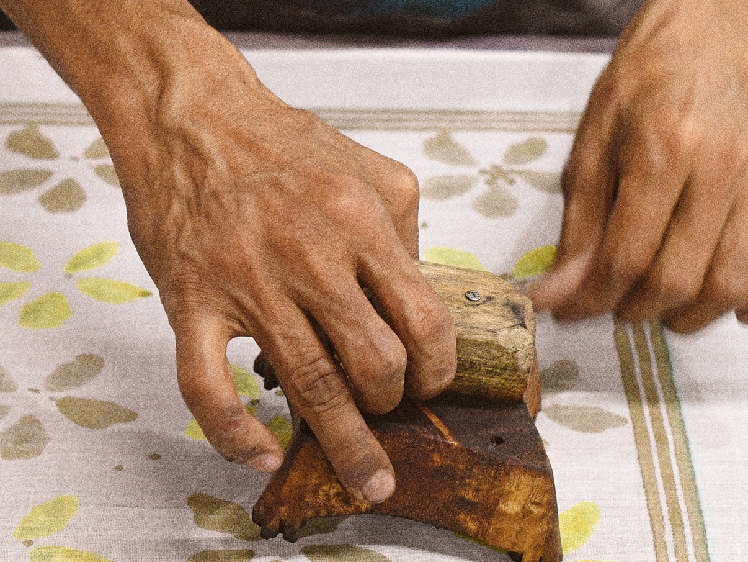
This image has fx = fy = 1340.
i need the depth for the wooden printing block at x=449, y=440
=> 47.0 cm
